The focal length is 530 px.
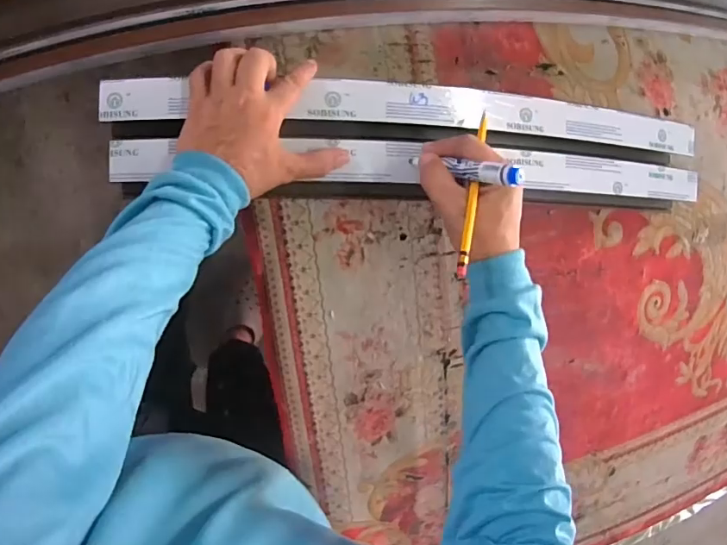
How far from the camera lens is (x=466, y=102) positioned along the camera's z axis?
1.629 ft

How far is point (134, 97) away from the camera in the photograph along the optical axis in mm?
428

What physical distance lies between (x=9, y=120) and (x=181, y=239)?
102.7 cm

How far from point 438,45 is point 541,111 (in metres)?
0.132

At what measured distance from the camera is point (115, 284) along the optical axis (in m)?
0.310

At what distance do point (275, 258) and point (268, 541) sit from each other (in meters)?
0.290

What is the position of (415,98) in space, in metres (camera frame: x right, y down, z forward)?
(0.052, -0.165, 0.485)

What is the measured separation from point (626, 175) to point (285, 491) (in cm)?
50.4

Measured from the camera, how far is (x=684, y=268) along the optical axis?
668 millimetres

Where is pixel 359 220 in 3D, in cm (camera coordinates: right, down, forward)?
(-0.4, -5.5, 55.6)

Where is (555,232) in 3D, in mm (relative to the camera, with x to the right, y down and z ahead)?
(232, -47, 608)

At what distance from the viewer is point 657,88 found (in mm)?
602

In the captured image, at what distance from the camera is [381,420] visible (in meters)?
0.613

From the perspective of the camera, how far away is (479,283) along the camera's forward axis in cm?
44.5

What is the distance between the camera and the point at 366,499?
628 millimetres

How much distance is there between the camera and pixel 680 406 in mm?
723

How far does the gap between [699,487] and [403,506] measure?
59.7 cm

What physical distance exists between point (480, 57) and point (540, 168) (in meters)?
0.145
